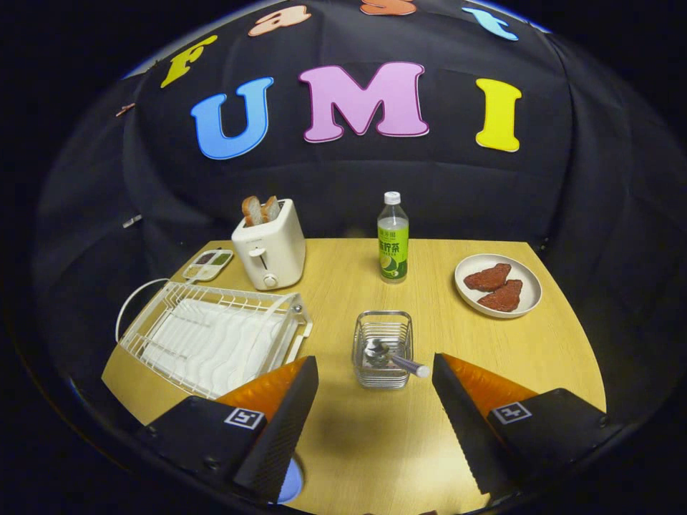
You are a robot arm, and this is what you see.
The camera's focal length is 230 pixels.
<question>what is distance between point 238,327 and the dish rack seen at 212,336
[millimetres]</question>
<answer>66 mm</answer>
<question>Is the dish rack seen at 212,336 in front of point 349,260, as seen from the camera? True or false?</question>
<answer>true</answer>
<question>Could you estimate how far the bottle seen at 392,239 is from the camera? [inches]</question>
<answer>16.9 in</answer>
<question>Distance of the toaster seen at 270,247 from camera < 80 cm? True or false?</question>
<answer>true</answer>
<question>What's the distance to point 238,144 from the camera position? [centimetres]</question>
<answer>61.0 cm</answer>
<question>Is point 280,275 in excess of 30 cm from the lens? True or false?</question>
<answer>true</answer>
